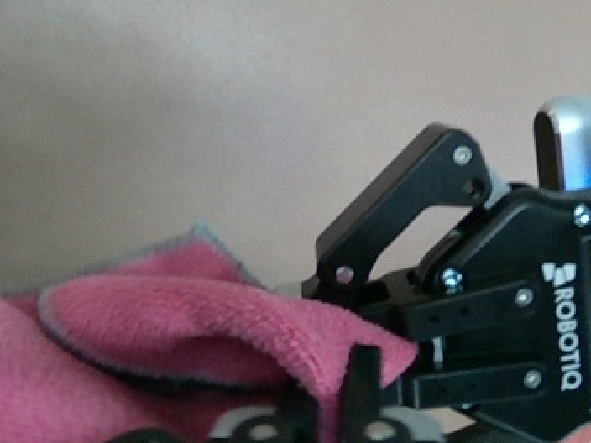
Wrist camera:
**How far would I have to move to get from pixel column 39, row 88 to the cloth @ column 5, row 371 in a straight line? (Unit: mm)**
315 mm.

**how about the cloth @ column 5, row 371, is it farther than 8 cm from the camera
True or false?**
True.

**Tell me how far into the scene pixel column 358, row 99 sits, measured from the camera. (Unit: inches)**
22.7 in.

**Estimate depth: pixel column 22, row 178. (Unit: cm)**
44.4 cm.

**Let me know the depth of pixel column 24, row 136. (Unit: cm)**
43.8 cm.

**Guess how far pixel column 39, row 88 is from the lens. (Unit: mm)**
435 mm.

